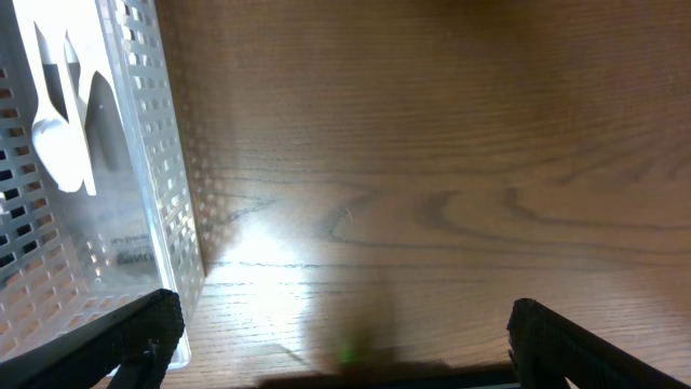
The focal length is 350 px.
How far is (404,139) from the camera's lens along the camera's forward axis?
29.7cm

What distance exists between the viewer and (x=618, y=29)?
288 millimetres

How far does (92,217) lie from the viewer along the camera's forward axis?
28.4cm

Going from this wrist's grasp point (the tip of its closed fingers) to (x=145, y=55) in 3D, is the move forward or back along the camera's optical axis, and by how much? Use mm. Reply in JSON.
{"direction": "forward", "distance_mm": 125}

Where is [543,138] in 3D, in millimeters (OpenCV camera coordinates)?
(179, -48, 309)

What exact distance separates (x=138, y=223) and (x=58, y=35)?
14.5cm

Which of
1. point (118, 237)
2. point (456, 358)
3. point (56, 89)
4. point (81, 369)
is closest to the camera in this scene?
point (81, 369)

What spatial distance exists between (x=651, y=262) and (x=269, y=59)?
0.425m

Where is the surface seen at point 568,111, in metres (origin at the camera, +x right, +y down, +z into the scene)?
(0.198, -0.071, 0.304)

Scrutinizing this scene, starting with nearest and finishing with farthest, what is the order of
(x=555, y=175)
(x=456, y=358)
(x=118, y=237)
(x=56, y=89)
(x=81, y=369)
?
1. (x=81, y=369)
2. (x=56, y=89)
3. (x=118, y=237)
4. (x=555, y=175)
5. (x=456, y=358)

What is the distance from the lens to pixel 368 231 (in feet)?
1.043

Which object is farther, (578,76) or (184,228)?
(578,76)

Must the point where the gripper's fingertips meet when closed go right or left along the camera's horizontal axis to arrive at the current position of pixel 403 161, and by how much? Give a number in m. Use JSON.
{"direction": "right", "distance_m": 0.053}

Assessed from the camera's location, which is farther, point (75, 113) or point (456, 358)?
point (456, 358)

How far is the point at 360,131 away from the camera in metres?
0.291

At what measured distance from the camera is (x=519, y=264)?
1.132 ft

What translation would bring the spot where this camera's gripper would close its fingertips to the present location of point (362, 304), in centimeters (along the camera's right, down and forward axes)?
(2.0, 7.3, 24.5)

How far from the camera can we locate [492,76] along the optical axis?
11.37 inches

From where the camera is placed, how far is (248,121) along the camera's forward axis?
27.9 centimetres

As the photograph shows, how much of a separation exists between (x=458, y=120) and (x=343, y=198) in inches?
4.63

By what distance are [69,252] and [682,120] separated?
0.550 metres

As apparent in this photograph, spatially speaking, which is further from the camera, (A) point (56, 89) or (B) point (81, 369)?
(A) point (56, 89)

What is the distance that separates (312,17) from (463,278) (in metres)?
0.270

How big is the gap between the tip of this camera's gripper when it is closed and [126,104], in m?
0.163

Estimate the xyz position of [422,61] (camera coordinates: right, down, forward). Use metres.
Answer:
(0.064, -0.105, 0.280)

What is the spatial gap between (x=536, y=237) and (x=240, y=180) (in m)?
0.281

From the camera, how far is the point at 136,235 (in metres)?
0.293
